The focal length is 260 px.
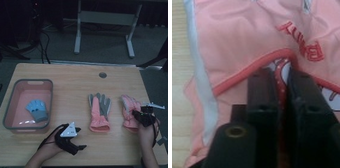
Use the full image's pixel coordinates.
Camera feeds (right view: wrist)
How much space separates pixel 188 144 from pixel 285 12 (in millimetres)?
85

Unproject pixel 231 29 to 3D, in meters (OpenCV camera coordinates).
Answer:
(-0.011, -0.024, 0.116)

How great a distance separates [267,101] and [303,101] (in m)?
0.01

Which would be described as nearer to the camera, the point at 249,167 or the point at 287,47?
the point at 249,167

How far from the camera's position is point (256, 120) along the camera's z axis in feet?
0.25

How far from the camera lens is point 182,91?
0.15 m

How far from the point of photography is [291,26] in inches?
4.56

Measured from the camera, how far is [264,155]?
3.11 inches

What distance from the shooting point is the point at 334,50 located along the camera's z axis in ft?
0.38

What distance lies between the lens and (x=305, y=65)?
11.5 cm

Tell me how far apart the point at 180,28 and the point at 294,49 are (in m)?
0.09

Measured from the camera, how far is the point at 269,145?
0.08 metres

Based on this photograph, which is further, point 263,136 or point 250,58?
point 250,58

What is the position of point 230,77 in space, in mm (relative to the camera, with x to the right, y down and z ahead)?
(-11, -3, 108)

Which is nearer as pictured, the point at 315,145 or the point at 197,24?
the point at 315,145

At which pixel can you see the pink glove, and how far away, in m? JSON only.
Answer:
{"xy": [286, 31], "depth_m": 0.114}

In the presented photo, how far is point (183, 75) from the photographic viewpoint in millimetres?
159

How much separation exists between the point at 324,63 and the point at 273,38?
2.5 cm
